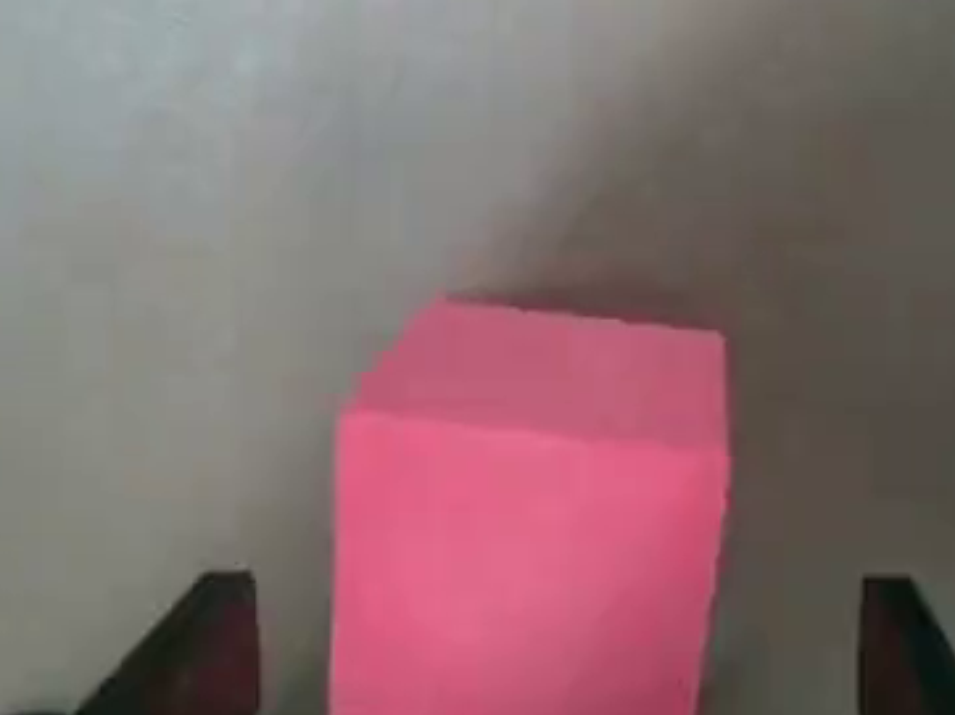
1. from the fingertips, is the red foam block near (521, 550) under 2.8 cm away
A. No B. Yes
B. Yes
